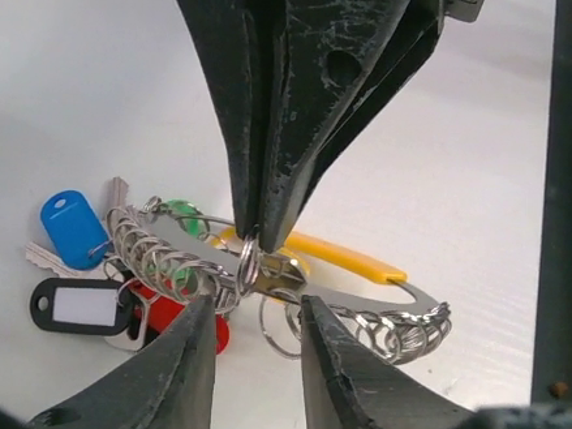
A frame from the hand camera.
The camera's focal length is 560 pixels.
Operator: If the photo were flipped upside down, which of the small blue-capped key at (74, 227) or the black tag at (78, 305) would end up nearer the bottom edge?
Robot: the small blue-capped key
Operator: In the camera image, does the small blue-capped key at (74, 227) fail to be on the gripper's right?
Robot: yes
